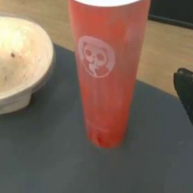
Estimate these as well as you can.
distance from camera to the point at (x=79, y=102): 33.8 cm.
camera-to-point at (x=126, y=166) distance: 28.4 cm.
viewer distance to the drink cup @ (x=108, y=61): 19.7 cm.
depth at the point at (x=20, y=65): 34.1 cm.
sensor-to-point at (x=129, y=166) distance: 28.3 cm.
